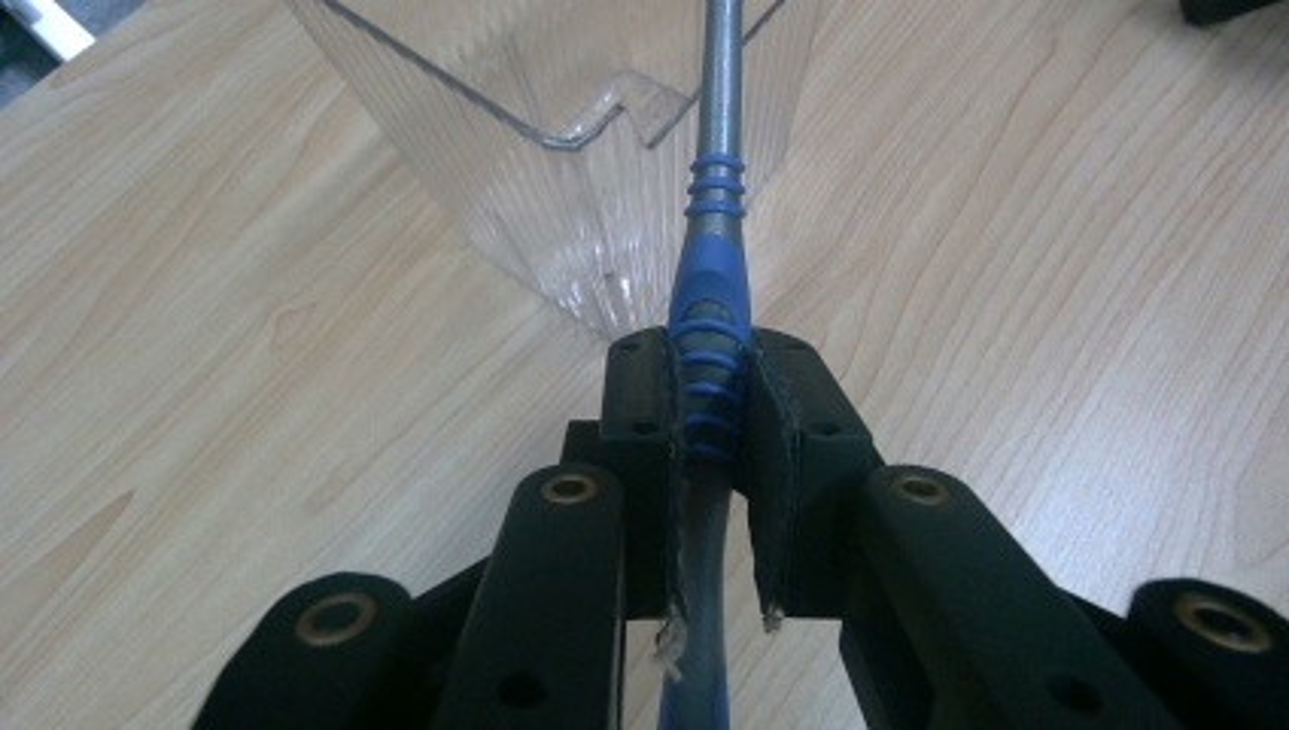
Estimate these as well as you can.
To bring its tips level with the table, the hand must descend 9.8 centimetres.
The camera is 20.3 centimetres above the table.
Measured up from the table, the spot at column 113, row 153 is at 0.0 centimetres.
